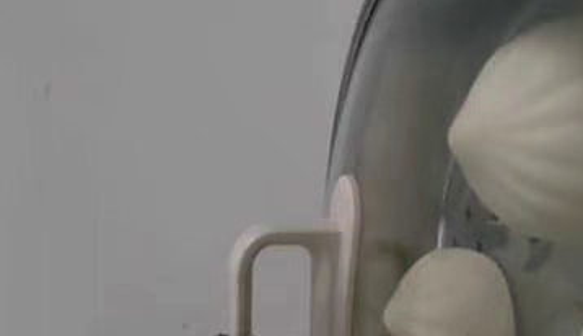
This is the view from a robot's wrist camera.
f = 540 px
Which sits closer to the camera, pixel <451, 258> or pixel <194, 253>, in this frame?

Pixel <451, 258>.

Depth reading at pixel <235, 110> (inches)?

19.9 in.

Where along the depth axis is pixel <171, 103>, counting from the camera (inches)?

19.4 in.

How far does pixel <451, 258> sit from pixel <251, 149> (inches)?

10.1 in.

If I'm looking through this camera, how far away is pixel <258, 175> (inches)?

19.8 in.

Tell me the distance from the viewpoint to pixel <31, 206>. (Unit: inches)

18.1 in.

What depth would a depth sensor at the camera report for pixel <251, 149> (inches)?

19.9 in.

